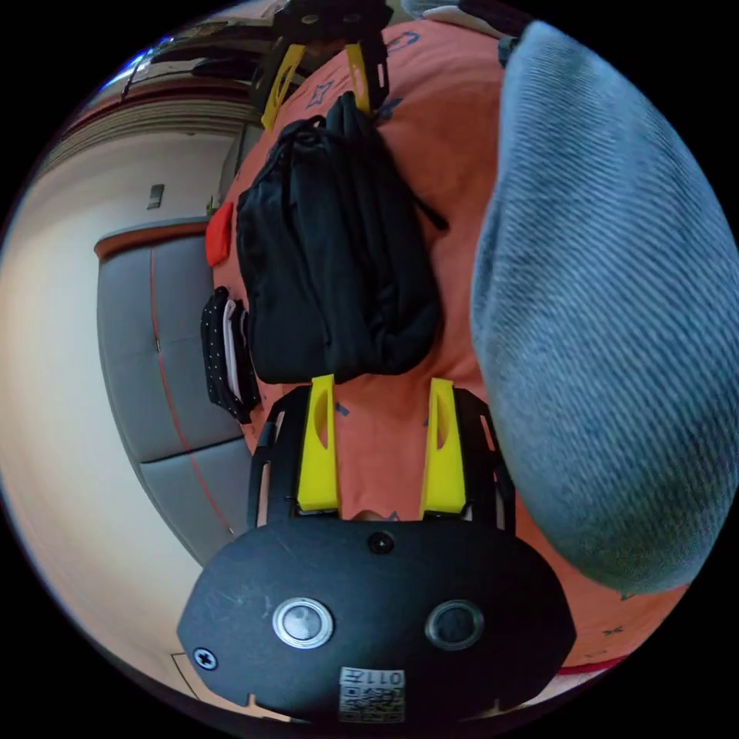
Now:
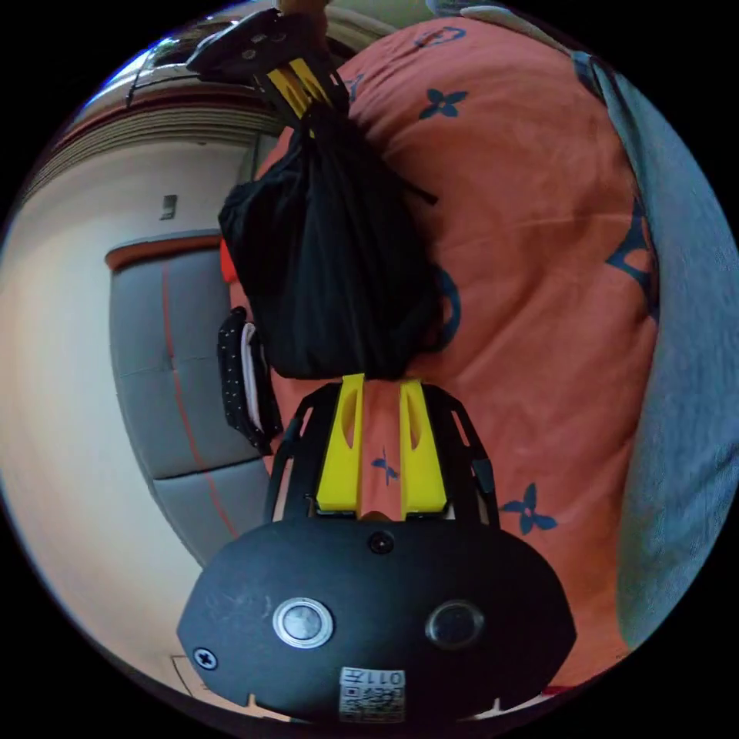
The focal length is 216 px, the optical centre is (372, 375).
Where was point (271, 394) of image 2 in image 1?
[250, 367]
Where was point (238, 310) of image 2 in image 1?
[220, 290]
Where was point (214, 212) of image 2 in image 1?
[201, 200]
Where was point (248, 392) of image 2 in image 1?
[228, 364]
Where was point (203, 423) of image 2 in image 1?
[188, 403]
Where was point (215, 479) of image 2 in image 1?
[200, 460]
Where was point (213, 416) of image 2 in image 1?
[197, 396]
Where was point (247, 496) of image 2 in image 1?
[231, 476]
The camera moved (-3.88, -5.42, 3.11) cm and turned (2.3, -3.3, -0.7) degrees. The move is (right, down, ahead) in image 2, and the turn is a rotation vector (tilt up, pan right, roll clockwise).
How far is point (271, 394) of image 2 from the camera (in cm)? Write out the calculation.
In image 1: (250, 367)
Lens distortion: too large to triangulate
Estimated depth ≈ 48.1 cm
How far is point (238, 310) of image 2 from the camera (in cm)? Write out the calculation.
In image 1: (220, 290)
Lens distortion: too large to triangulate
Estimated depth ≈ 45.1 cm
